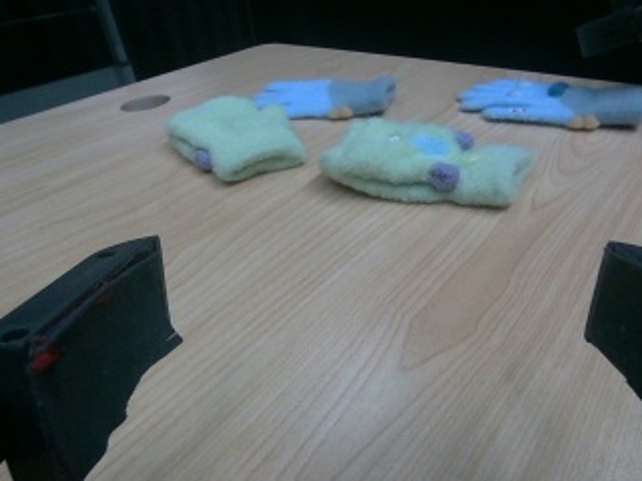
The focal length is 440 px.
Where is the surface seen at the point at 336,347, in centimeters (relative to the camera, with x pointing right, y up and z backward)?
(0.6, -4.1, -16.7)

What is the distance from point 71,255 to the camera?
0.776 feet

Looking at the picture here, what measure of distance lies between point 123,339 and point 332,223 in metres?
0.167

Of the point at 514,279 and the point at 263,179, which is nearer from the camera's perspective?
the point at 514,279

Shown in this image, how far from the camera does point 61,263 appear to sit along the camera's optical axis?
0.760 feet

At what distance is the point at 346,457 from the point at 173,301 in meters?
0.106

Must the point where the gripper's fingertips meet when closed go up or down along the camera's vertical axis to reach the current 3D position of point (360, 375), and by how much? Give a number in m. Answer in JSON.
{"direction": "down", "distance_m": 0.041}

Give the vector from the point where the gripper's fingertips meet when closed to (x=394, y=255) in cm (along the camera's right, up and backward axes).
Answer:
(2.2, 0.0, -9.6)

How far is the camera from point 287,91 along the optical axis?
404mm

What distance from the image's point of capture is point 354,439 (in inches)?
5.38

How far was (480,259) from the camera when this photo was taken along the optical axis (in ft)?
0.657

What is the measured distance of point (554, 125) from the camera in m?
0.313

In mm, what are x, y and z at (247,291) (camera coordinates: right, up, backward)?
(-33, -23, -198)

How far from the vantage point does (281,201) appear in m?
0.261

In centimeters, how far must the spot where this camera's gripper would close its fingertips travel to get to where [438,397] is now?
6.1

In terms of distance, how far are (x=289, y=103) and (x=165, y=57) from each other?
1354 mm

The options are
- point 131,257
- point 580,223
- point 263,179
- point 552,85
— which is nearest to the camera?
point 131,257

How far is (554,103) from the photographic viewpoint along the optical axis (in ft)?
1.050

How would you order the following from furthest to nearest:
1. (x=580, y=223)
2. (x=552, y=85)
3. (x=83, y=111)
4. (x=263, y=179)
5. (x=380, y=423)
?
(x=83, y=111) > (x=552, y=85) > (x=263, y=179) > (x=580, y=223) > (x=380, y=423)

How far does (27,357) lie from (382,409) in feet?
0.370

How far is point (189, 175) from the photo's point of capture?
303 millimetres

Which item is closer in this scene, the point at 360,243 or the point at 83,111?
the point at 360,243

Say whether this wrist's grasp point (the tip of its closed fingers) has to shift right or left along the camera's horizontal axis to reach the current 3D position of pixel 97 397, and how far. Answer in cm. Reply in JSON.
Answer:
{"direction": "left", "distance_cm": 4.9}

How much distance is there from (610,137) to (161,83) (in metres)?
0.462

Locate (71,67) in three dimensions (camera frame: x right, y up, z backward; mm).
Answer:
(-869, 605, -1540)

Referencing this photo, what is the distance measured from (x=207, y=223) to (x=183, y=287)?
54 mm

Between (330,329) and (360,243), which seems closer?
(330,329)
